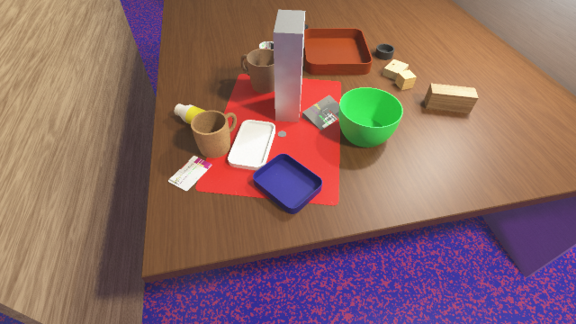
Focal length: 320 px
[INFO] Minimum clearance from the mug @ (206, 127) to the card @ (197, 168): 0.011 metres
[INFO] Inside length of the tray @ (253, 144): 0.139 metres
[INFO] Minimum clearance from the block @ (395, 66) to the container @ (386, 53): 0.034 metres
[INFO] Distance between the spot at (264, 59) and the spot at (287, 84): 0.212 metres
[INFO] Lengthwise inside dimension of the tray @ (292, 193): 0.122 metres
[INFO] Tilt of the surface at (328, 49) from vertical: 90°
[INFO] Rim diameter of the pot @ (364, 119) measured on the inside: 0.139 metres
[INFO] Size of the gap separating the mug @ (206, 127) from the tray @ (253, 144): 0.007 metres
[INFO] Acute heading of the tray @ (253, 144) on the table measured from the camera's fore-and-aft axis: 10°
